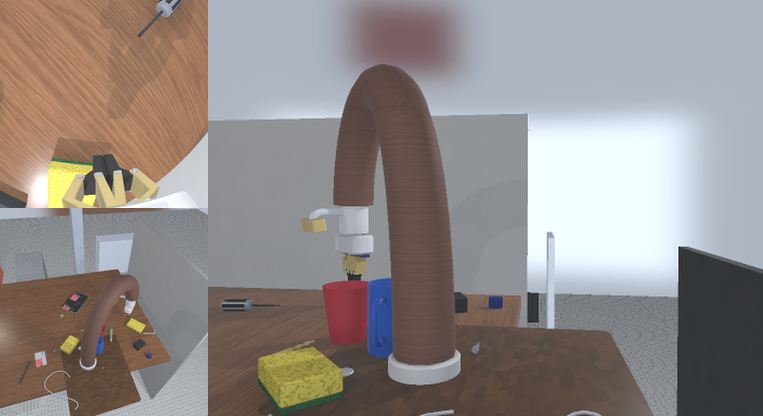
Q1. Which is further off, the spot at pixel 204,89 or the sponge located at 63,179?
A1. the spot at pixel 204,89

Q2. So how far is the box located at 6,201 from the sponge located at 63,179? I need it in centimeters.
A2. about 13.8 centimetres

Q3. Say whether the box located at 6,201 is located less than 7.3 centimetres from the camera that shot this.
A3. no

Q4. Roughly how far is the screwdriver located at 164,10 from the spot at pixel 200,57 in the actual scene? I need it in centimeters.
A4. about 9.4 centimetres

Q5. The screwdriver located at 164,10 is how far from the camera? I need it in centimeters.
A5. about 13.2 centimetres

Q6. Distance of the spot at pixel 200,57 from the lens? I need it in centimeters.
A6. about 17.1 centimetres

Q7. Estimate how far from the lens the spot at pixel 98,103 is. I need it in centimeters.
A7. about 15.8 centimetres

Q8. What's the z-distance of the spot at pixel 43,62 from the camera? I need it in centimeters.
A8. about 13.8 centimetres

